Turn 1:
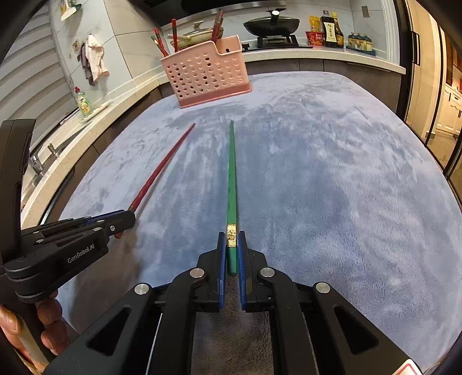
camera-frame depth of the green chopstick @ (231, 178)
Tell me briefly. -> Depth: 17.4 centimetres.
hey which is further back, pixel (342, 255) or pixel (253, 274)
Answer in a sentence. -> The more distant is pixel (342, 255).
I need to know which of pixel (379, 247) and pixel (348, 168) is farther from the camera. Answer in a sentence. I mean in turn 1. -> The more distant is pixel (348, 168).
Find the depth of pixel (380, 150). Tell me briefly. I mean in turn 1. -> Approximately 15.9 centimetres.
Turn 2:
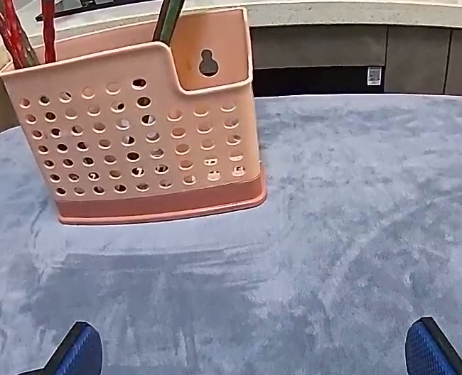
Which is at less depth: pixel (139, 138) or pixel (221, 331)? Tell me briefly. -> Should be pixel (221, 331).
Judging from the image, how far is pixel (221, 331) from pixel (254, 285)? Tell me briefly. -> About 4.1 centimetres, straight-line.
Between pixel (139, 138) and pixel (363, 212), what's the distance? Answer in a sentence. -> I get 17.7 centimetres.
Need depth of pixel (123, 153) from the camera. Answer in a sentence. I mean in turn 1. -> It's 32.2 centimetres away.
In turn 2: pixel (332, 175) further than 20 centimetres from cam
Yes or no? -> yes
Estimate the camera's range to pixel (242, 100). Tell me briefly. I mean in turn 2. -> Somewhere near 30.2 centimetres.
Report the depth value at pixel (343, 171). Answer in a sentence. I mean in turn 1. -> The depth is 15.4 centimetres.
